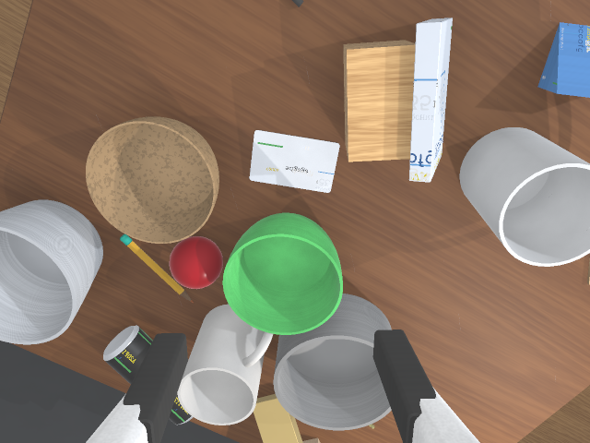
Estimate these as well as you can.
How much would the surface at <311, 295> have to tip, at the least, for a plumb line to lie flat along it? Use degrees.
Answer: 13
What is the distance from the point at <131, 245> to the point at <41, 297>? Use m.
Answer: 0.125
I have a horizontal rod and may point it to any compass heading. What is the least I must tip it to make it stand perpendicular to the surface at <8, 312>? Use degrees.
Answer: 9
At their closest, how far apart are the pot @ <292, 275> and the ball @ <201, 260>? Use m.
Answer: 0.011
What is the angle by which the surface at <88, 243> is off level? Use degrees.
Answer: 80
